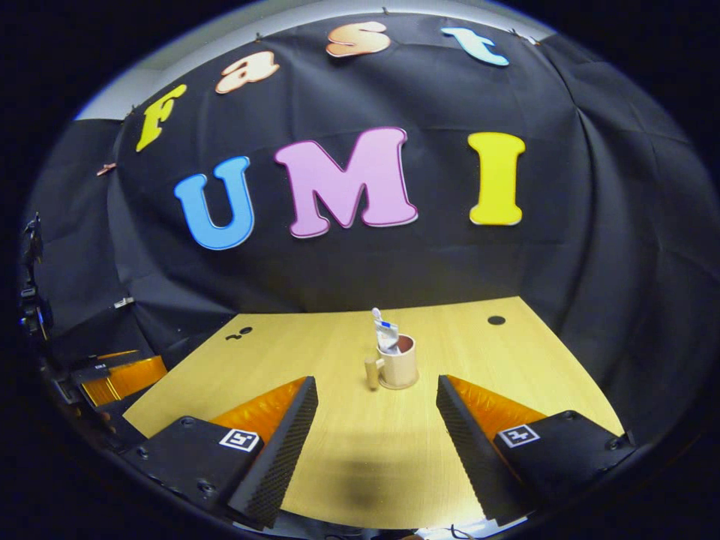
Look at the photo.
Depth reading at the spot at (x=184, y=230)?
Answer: 68.4 cm
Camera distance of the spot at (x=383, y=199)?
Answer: 60.8 cm
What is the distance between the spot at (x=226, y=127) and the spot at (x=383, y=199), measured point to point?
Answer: 55.3 cm
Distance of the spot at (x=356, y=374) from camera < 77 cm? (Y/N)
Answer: Y
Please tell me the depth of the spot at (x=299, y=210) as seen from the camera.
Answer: 63.7 cm
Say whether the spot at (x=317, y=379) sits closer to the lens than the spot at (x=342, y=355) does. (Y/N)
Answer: Y
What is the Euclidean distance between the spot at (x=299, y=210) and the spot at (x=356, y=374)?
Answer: 50.2 cm
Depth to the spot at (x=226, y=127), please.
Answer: 52.2 cm
